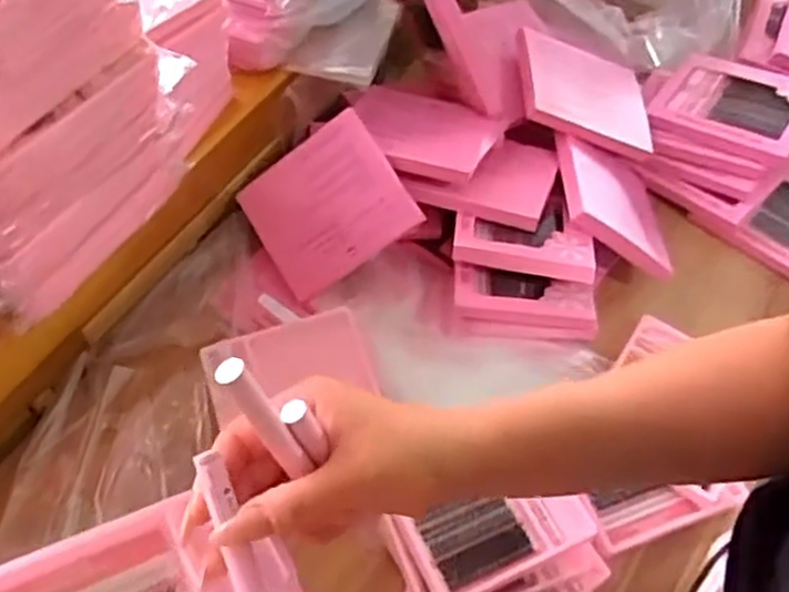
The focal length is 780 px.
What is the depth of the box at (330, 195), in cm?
82.5
